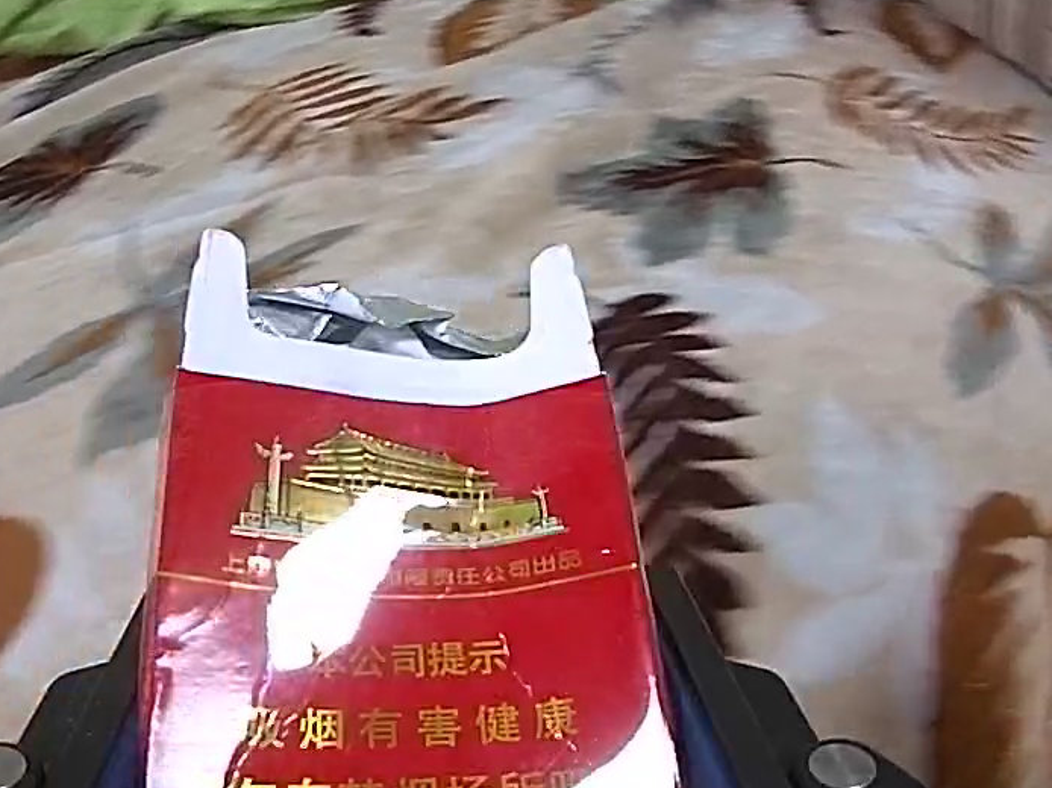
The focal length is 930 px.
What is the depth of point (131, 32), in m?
0.637
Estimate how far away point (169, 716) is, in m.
0.085
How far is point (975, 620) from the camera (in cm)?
23.4
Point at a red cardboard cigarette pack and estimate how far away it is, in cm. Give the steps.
Position in the image: (408, 625)
Edge pixels: (153, 573), (648, 591)
Size in pixels = sqrt((648 - 153)^2 + (591 - 573)^2) = 495 px
Real size: about 5.3 cm
Distance from the camera = focal length * real size / size in pixels = 930 * 5.3 / 495 = 10.0 cm
